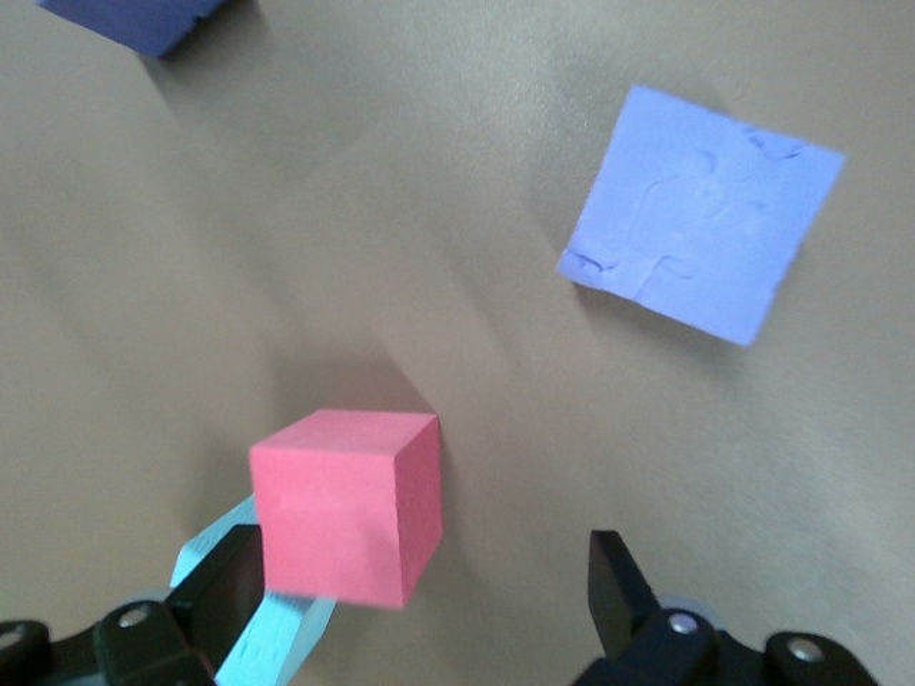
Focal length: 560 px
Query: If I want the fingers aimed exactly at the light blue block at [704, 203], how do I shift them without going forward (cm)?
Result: right: 8.1 centimeters, up: 10.5 centimeters
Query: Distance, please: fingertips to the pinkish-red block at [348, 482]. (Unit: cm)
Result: about 5.2 centimeters
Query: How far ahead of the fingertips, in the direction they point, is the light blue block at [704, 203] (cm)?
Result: about 0.6 centimeters
